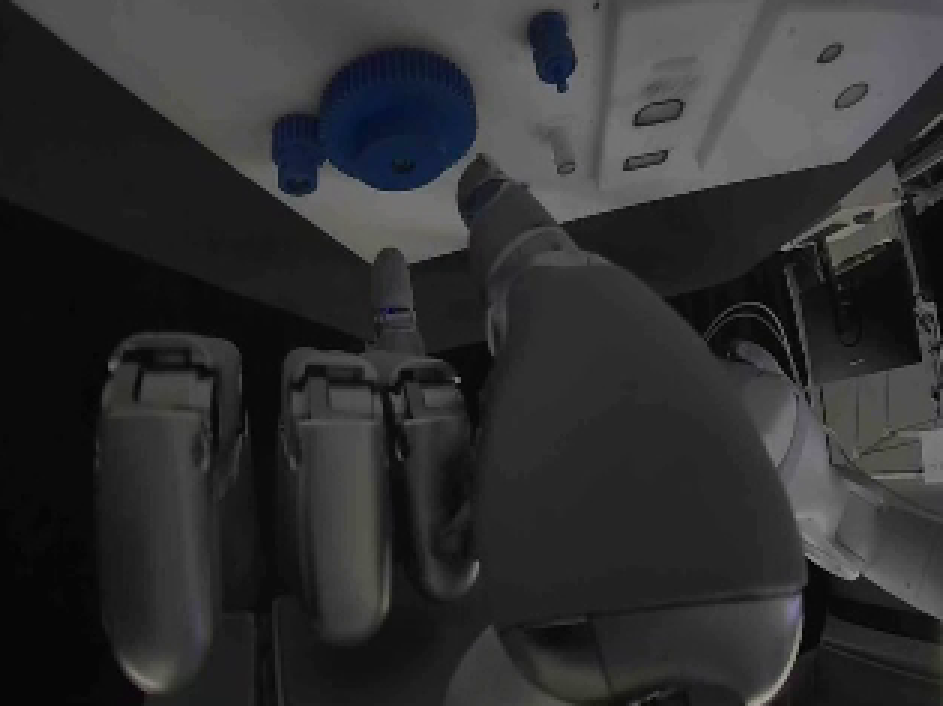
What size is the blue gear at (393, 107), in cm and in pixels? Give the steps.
True size: about 4.7 cm
Edge pixels: (384, 47), (407, 189)
Size in pixels = sqrt((407 - 384)^2 + (189 - 47)^2) = 144 px
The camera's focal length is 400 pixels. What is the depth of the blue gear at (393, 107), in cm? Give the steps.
Distance = focal length * true size / size in pixels = 400 * 4.7 / 144 = 13.1 cm
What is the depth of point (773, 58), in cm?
12.9
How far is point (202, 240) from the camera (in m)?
0.205
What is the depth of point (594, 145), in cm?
19.2
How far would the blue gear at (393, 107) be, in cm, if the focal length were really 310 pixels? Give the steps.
Distance = focal length * true size / size in pixels = 310 * 4.7 / 144 = 10.1 cm
